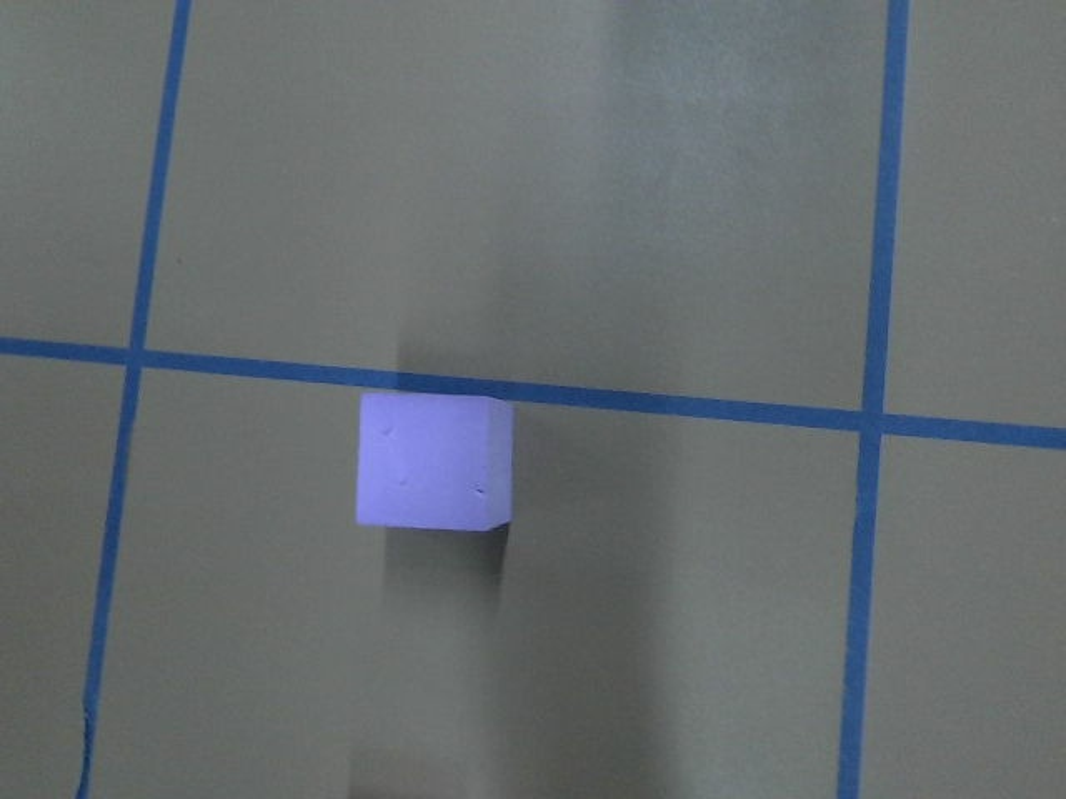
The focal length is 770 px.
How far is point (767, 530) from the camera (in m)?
0.424
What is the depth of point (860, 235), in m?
0.429
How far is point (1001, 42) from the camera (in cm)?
42.4
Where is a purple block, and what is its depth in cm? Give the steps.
Position in the image: (435, 450)
Endpoints: (359, 460), (511, 464)
Span in the image = sqrt((511 - 359)**2 + (464 - 460)**2) = 152 px
True span ~ 8.3 cm
Depth = focal length * true span / span in the image = 770 * 8.3 / 152 = 42.0 cm
